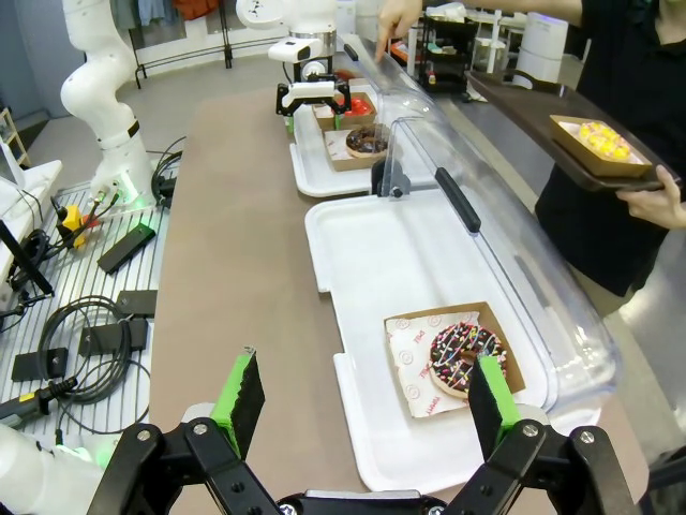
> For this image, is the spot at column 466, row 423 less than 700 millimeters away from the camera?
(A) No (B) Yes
B
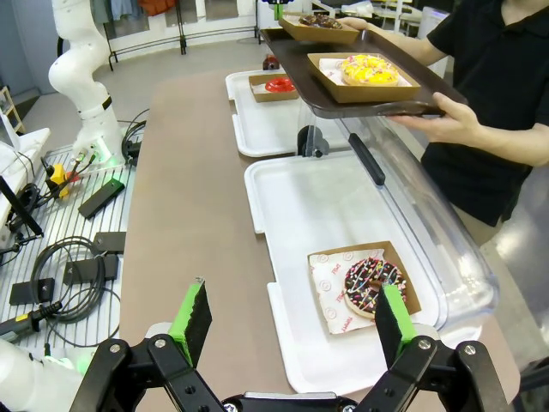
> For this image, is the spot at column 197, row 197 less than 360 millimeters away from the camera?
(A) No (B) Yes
A
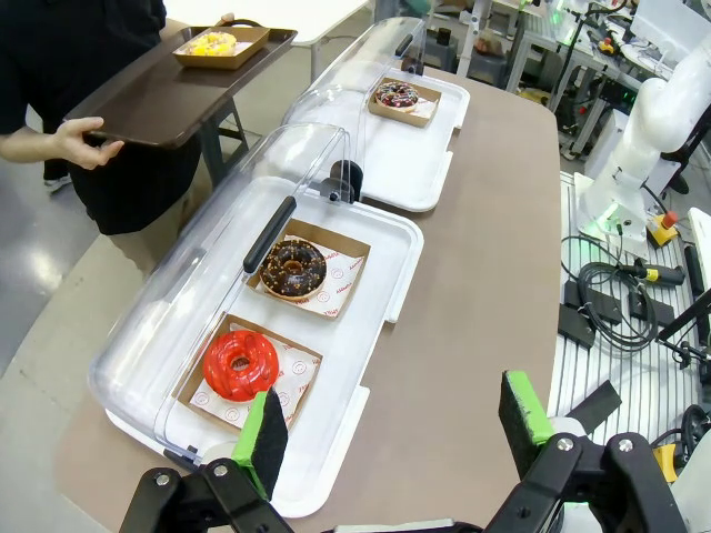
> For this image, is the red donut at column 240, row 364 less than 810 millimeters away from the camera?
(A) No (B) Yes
B
